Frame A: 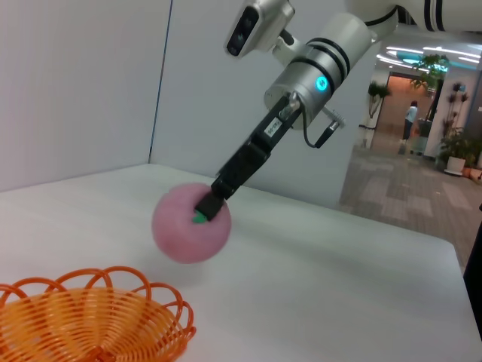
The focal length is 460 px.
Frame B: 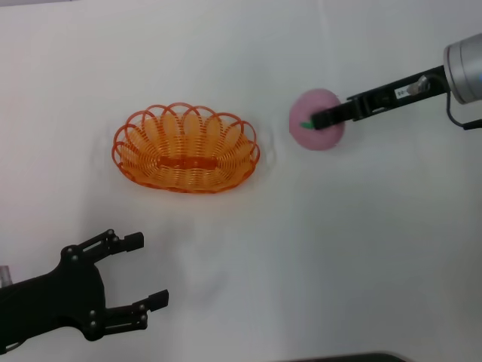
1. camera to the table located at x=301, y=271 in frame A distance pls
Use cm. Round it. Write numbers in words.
Forty-nine centimetres
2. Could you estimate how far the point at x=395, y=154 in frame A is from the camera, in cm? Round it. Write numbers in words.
Three hundred sixty-five centimetres
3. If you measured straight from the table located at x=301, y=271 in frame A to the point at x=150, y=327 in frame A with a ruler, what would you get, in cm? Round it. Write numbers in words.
Twenty-two centimetres
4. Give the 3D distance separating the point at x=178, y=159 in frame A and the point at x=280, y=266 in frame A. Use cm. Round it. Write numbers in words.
Forty-one centimetres
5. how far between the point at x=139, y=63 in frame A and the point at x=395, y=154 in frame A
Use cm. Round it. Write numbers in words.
Three hundred twenty-two centimetres
